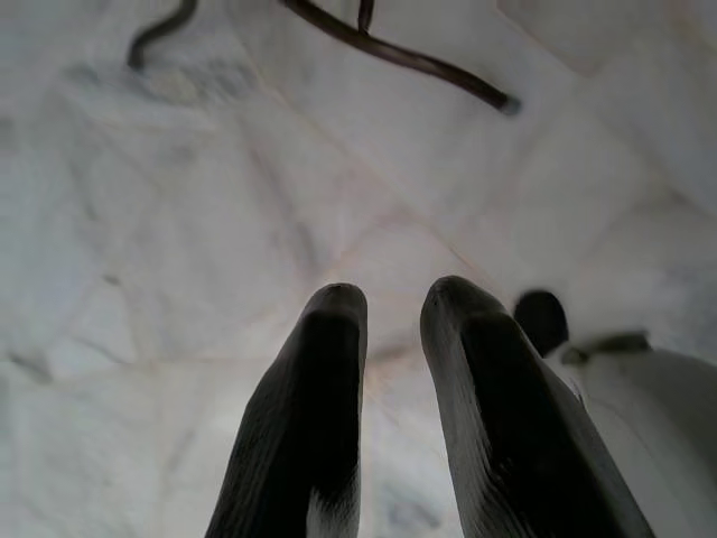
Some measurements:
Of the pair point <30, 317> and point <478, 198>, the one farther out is point <30, 317>.
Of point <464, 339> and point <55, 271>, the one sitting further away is point <55, 271>.
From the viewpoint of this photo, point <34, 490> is 866 mm away.
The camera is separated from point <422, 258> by 642 mm.
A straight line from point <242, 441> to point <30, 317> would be 1017 mm long.
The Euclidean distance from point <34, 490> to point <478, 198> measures 968 mm.
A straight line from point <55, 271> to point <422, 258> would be 703 mm long.
